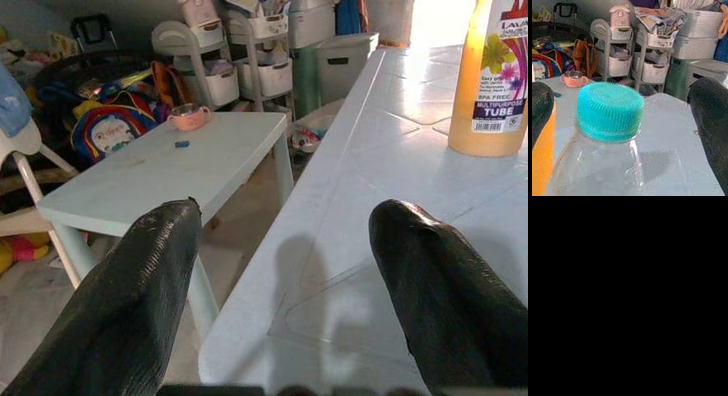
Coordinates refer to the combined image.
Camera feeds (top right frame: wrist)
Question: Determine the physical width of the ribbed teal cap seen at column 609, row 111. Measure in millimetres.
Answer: Somewhere near 27 millimetres.

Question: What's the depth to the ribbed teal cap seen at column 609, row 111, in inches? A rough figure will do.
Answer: 3 inches or so.

